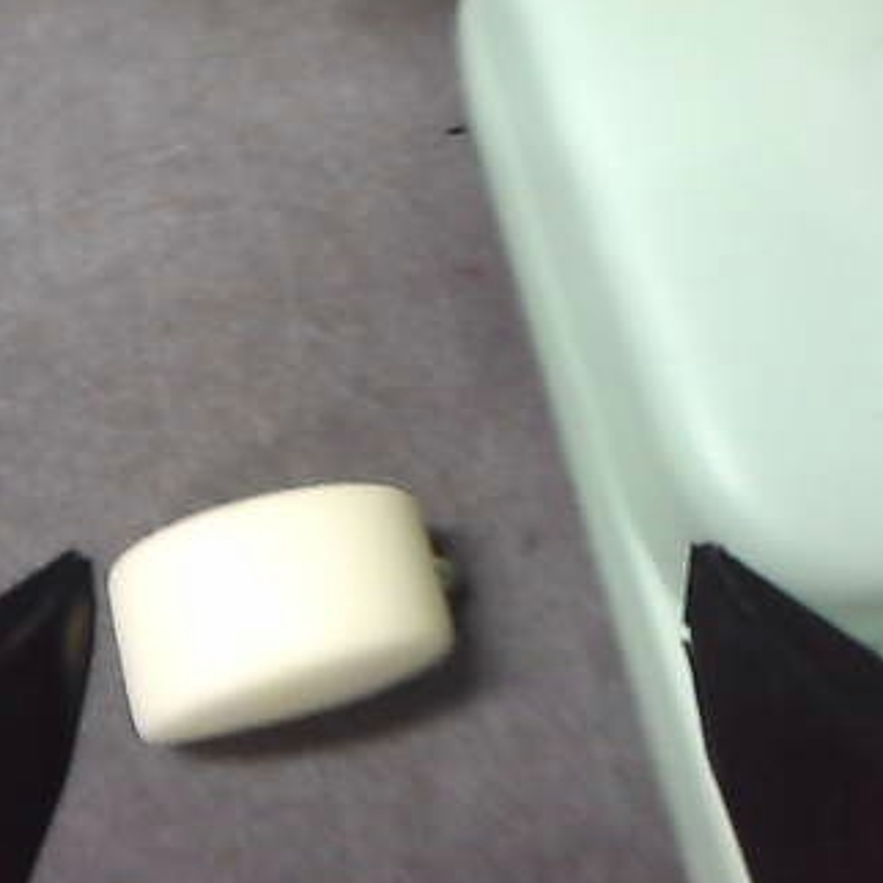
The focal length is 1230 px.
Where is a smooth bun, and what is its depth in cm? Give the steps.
Pixel: (289, 607)
Edge pixels: (260, 498), (311, 720)
Apparent size = sqrt((311 - 260)**2 + (720 - 498)**2) = 228 px
Real size ~ 4.5 cm
Depth = focal length * real size / apparent size = 1230 * 4.5 / 228 = 24.3 cm
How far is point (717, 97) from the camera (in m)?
0.220
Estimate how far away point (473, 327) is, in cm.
29.3
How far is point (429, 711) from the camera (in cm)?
25.2
